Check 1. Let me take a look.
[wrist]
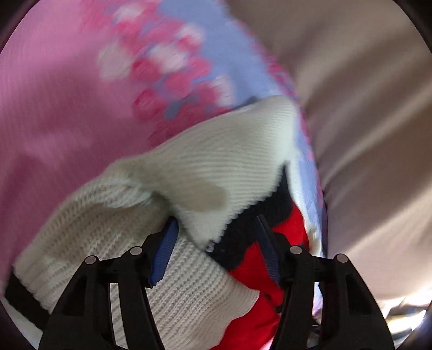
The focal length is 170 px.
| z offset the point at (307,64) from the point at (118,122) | 16.6 cm |
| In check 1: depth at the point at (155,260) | 6.9 cm |
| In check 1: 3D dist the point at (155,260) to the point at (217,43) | 20.0 cm |
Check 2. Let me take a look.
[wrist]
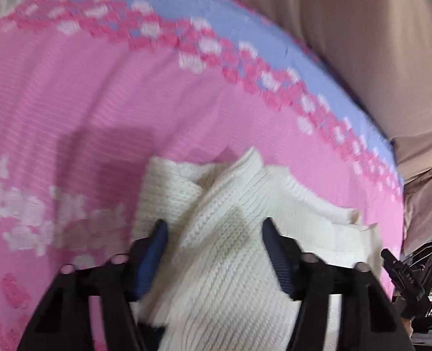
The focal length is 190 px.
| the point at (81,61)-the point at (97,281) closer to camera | The point at (97,281) |
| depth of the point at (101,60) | 14.0 cm |
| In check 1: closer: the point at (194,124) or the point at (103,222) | The point at (103,222) |
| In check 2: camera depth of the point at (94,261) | 10.5 cm |
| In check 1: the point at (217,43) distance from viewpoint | 13.8 cm |
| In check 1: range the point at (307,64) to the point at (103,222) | 40.6 cm |
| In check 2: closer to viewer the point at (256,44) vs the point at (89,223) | The point at (89,223) |
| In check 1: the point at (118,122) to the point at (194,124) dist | 5.6 cm |
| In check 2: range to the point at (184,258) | 10.8 cm |
